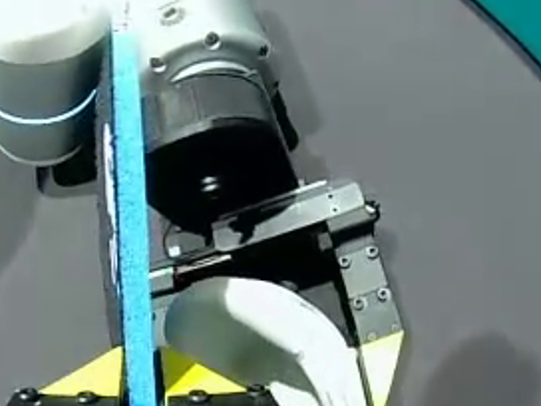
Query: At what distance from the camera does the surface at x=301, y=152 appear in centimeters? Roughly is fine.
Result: around 31 cm
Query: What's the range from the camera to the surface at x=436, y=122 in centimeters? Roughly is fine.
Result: around 28 cm
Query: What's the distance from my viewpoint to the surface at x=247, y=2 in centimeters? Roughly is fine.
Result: around 26 cm
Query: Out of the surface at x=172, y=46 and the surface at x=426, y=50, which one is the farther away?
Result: the surface at x=426, y=50
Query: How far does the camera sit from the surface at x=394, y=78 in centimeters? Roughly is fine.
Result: around 32 cm
